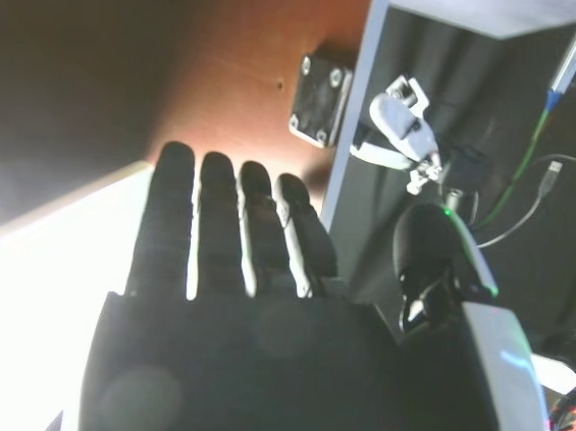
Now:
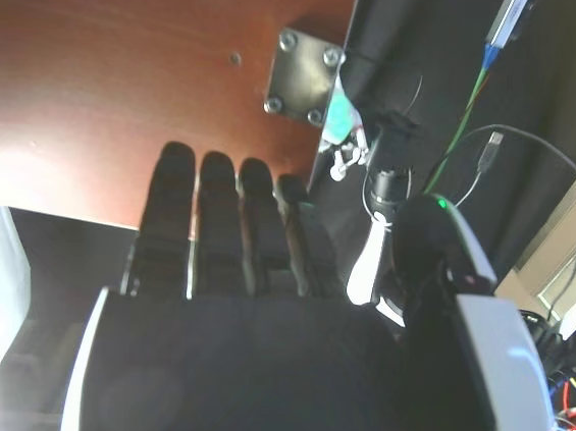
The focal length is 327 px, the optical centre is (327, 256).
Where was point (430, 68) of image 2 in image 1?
[508, 114]
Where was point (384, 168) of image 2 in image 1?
[454, 188]
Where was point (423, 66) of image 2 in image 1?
[501, 112]
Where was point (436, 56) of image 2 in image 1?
[515, 103]
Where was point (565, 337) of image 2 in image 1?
out of view
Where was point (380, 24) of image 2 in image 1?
[463, 75]
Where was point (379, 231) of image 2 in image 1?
hidden
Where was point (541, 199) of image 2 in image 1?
out of view
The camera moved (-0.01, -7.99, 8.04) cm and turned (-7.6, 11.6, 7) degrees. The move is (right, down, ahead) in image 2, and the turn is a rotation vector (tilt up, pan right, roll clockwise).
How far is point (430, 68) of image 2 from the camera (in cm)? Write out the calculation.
Same point in image 1: (508, 114)
Lens distortion: too large to triangulate
Depth ≈ 81.3 cm
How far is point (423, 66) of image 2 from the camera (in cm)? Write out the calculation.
Same point in image 1: (501, 112)
Lens distortion: too large to triangulate
Depth ≈ 80.8 cm
